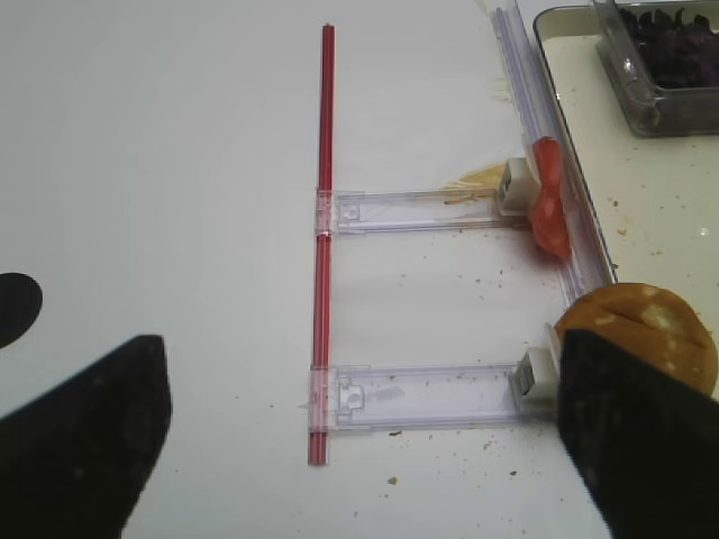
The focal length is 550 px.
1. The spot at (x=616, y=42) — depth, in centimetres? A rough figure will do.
45
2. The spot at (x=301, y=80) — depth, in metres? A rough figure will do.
0.49
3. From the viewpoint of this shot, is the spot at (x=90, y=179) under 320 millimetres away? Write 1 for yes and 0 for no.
0
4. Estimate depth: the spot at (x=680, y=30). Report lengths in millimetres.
447
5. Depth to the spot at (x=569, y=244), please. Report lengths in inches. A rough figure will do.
14
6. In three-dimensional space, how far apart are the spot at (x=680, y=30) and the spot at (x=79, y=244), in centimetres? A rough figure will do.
50
